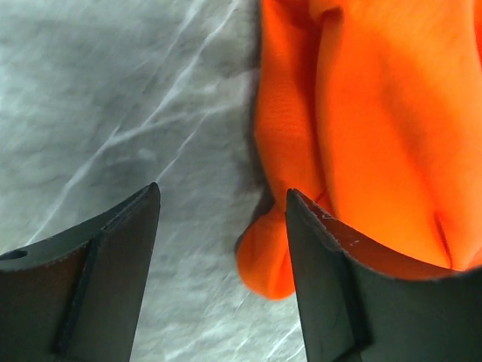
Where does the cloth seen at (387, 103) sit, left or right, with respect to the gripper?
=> right
